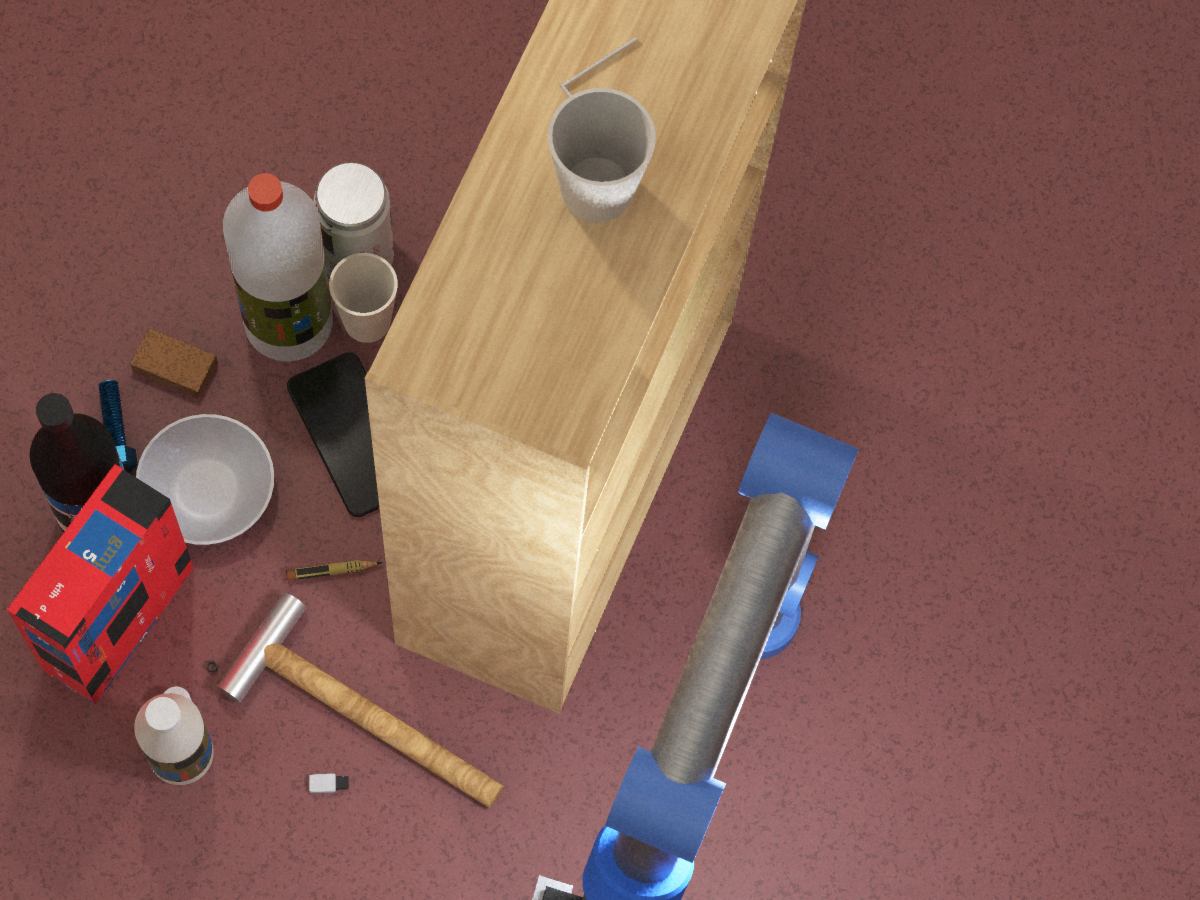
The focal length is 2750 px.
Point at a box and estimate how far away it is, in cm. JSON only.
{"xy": [174, 363], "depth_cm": 267.5}
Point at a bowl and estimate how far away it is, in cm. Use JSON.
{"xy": [210, 475], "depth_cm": 265.7}
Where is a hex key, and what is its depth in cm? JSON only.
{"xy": [594, 66], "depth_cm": 202.0}
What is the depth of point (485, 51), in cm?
282.3
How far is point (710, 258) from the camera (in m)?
2.36
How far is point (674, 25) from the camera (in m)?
2.04
